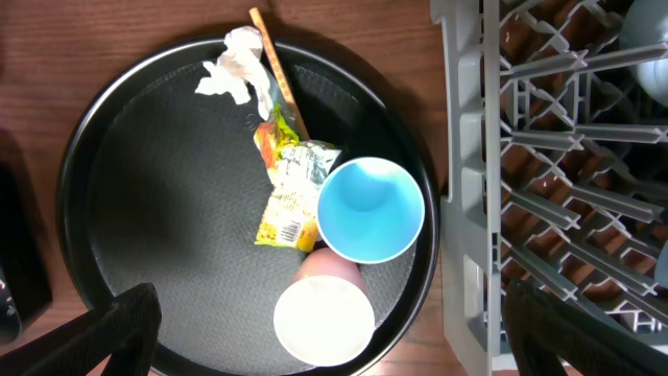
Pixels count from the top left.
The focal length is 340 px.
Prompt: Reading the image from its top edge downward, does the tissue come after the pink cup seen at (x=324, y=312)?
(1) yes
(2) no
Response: 2

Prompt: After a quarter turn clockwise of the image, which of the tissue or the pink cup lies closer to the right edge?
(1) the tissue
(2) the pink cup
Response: 1

